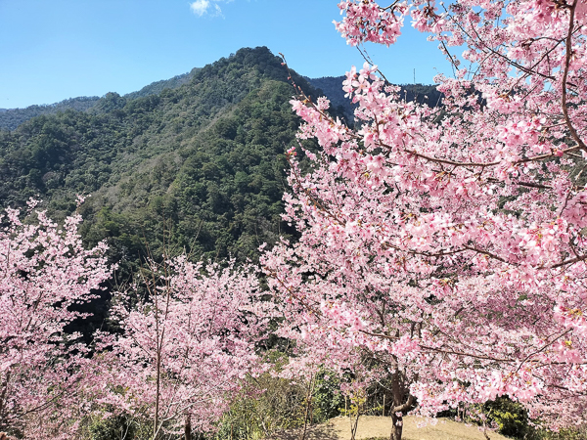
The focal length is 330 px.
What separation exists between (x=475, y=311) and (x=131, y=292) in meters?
21.2

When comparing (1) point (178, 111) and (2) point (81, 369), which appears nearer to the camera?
(2) point (81, 369)

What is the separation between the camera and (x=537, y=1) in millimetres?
1628

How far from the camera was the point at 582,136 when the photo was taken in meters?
4.49

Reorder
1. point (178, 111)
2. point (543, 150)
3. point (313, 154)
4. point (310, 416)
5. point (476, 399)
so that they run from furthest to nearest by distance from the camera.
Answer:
point (178, 111) > point (310, 416) > point (313, 154) > point (476, 399) > point (543, 150)

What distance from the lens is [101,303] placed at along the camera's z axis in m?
23.3

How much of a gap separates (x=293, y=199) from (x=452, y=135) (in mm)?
3373

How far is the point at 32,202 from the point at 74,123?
5772 cm

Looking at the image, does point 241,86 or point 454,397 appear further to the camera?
point 241,86

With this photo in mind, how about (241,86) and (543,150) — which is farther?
(241,86)

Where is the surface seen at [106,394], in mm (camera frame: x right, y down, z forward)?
(-4817, 4490, 8430)

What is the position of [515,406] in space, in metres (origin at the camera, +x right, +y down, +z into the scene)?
(6.00, 5.05, 8.88)

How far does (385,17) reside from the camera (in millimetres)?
2533

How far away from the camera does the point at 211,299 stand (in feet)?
31.2

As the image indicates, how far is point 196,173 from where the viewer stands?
37.3 meters

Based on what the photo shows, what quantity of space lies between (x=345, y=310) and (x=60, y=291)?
7.61 m

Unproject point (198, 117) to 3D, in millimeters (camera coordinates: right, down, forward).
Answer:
(-17758, -19033, 61031)

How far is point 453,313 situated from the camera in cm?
507

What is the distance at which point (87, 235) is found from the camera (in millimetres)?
26000

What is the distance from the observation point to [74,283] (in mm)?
8391

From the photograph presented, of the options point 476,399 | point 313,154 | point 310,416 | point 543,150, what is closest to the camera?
point 543,150

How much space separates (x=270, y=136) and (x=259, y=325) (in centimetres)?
3835

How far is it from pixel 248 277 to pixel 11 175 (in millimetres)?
43422
